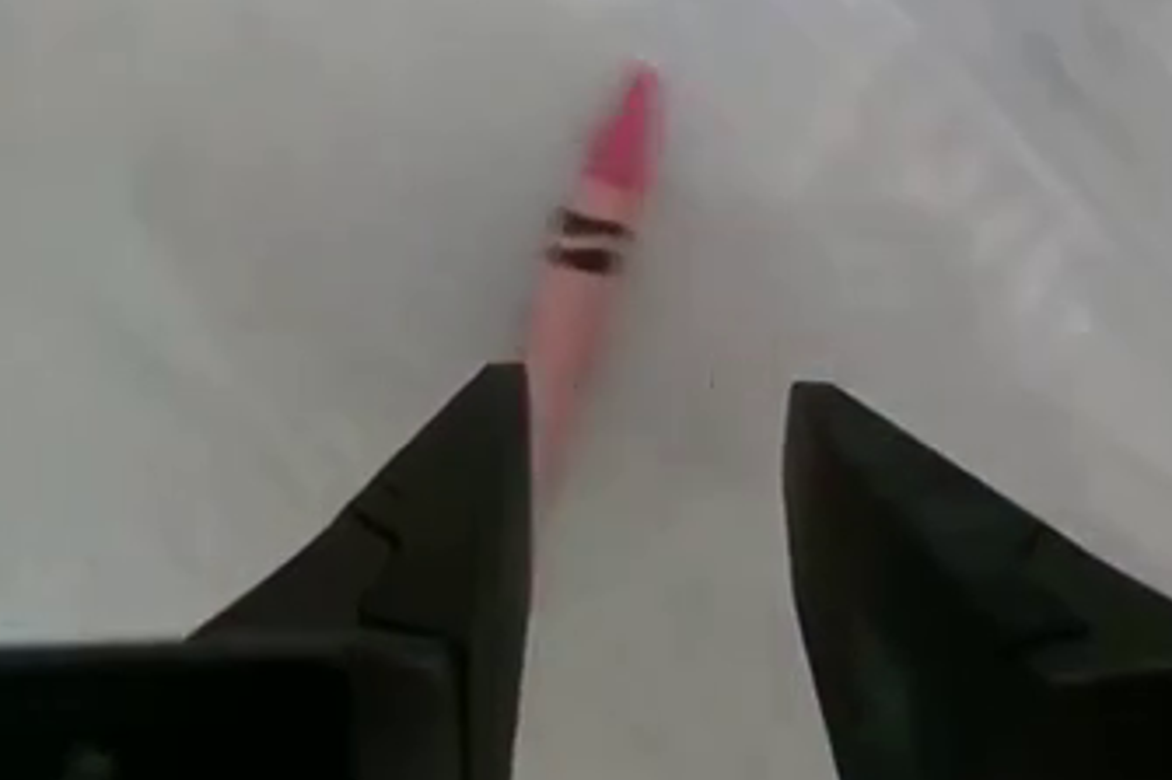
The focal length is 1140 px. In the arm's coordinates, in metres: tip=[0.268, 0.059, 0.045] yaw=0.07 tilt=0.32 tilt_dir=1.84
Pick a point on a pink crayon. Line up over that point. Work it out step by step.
Pink crayon: at (586, 250)
Where the gripper would land: (661, 386)
Gap right in the image ≈ -0.009 m
Gap up in the image ≈ 0.017 m
Image right, in the arm's axes = (cos(yaw), sin(yaw)) = (cos(0.07), sin(0.07)) = (0.998, 0.070)
Image up, in the arm's axes = (-sin(yaw), cos(yaw)) = (-0.070, 0.998)
Move = gap right · image right + gap up · image up = -0.009 · (0.998, 0.070) + 0.017 · (-0.070, 0.998) = (-0.010, 0.016) m
New position = tip + move = (0.268, 0.059) + (-0.010, 0.016) = (0.258, 0.075) m
Length of the move = √((-0.010)² + 0.016²) = 0.019 m
Lined up before the move (within 0.02 m)? 0.019 < 0.02, so yes
